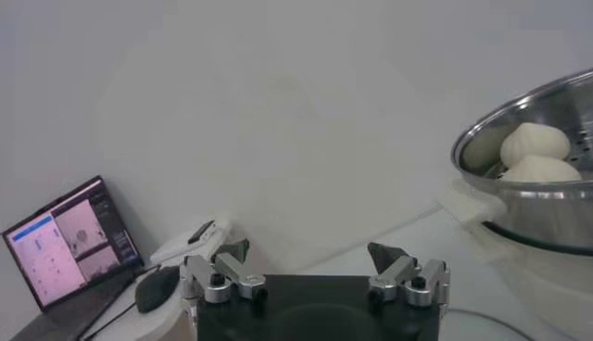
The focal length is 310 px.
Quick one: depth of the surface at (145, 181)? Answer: 74.2 cm
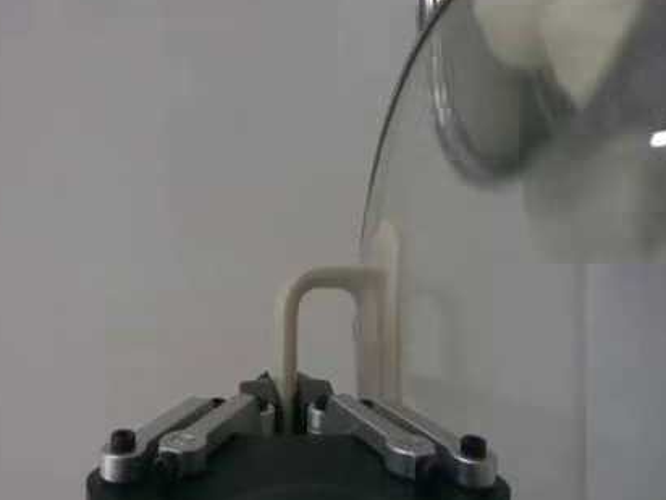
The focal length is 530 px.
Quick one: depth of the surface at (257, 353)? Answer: 56.5 cm
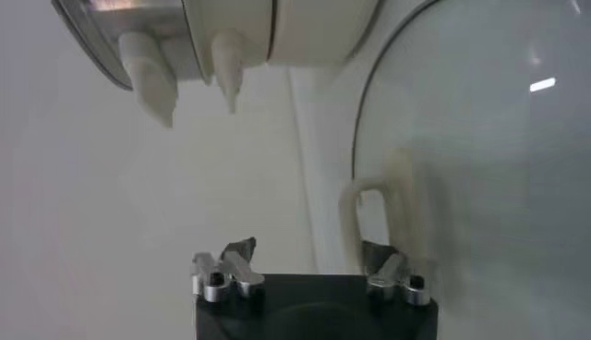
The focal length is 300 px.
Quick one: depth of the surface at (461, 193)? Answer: 18.6 cm
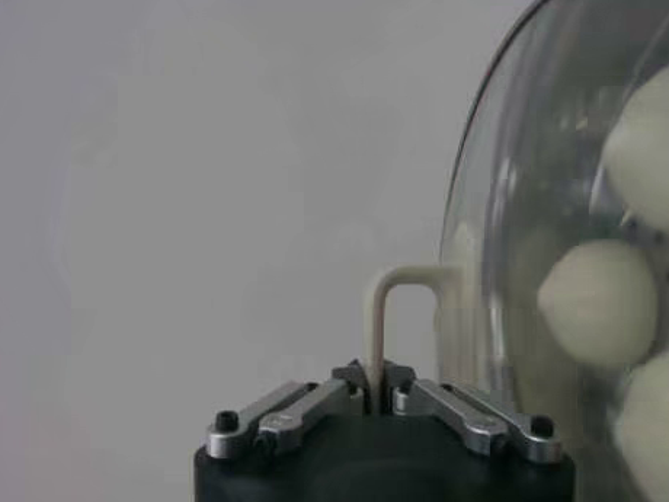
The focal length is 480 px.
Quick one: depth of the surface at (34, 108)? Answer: 53.7 cm
